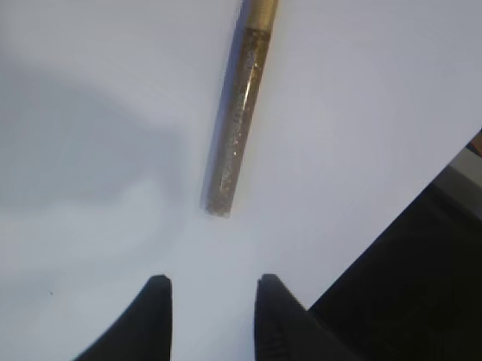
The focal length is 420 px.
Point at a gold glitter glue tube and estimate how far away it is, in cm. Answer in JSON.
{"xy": [258, 29], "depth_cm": 19.9}
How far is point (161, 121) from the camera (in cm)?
21.9
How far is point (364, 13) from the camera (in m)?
0.21
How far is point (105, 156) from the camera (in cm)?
22.3
